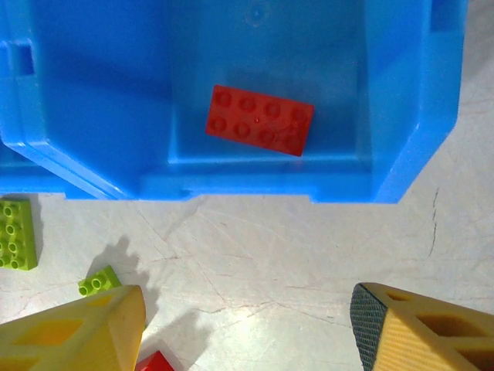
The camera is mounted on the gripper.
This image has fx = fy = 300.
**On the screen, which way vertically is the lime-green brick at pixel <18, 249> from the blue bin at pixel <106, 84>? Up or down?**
Down

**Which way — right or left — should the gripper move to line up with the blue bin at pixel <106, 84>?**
Left

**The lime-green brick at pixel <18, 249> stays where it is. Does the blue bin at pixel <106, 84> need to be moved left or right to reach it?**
Left

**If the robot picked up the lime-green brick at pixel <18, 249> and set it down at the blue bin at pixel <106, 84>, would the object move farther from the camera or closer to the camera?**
Closer

